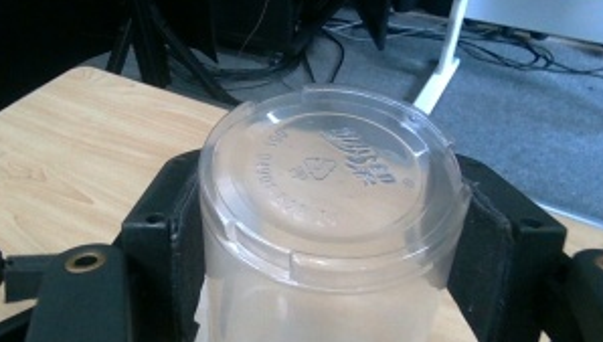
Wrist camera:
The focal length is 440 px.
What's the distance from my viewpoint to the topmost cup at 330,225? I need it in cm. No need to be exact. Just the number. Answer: 8
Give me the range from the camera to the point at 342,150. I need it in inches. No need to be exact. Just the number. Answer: 4
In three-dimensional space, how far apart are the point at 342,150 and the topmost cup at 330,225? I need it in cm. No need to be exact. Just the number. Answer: 2
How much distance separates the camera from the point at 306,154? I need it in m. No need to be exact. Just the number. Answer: 0.09
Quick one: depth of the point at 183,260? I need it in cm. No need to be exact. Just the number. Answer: 7
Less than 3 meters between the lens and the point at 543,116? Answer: yep
